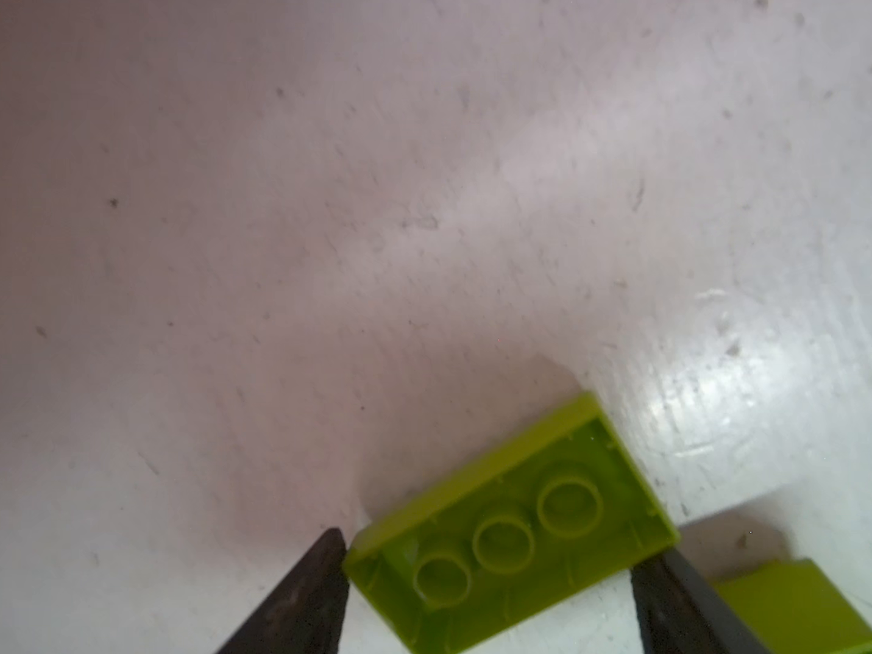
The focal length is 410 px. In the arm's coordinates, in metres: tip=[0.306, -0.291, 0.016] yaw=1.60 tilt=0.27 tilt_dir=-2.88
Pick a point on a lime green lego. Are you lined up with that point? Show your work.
Lime green lego: at (547, 516)
Where the gripper would land: (480, 559)
Offset right in the image: about 0.014 m
Offset up in the image: about 0.016 m
Image right, in the arm's axes = (cos(yaw), sin(yaw)) = (cos(1.60), sin(1.60)) = (-0.029, 1.000)
Image up, in the arm's axes = (-sin(yaw), cos(yaw)) = (-1.000, -0.029)
Move = offset right * image right + offset up * image up = 0.014 * (-0.029, 1.000) + 0.016 * (-1.000, -0.029) = (-0.016, 0.014) m
Target = tip + move = (0.306, -0.291) + (-0.016, 0.014) = (0.290, -0.277) m
Length of the move = sqrt((-0.016)^2 + 0.014^2) = 0.021 m
Lined up (within 0.02 m)? 0.021 >= 0.02, so no
